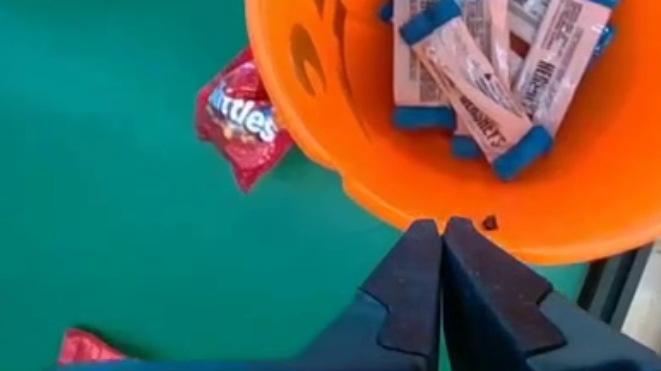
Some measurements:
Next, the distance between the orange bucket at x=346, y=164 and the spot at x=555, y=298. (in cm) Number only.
11.9
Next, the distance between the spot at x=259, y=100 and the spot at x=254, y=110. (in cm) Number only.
0.8
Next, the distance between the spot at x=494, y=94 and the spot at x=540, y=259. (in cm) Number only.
10.8
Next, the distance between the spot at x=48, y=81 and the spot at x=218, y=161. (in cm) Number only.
11.3
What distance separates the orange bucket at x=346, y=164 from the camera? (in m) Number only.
0.185
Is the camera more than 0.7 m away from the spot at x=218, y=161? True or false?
False
